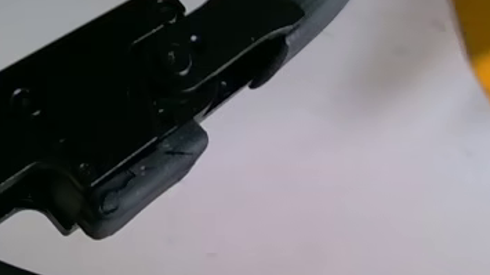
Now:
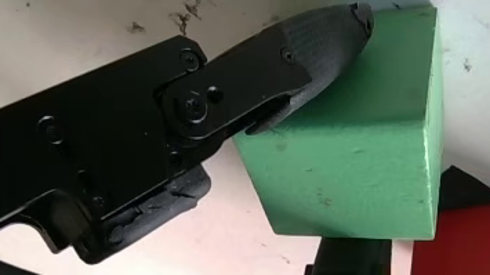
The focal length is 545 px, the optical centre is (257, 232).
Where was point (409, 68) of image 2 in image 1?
out of view
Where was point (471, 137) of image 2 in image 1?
out of view
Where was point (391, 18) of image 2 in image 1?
out of view
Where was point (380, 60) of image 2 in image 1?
out of view
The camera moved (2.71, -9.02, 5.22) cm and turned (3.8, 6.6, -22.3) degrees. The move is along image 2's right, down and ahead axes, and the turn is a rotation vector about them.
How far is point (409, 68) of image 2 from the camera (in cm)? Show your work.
Same point in image 1: out of view, so can't triangulate
Depth ≈ 12.8 cm
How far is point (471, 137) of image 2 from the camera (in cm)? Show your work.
Same point in image 1: out of view, so can't triangulate
Depth ≈ 18.7 cm
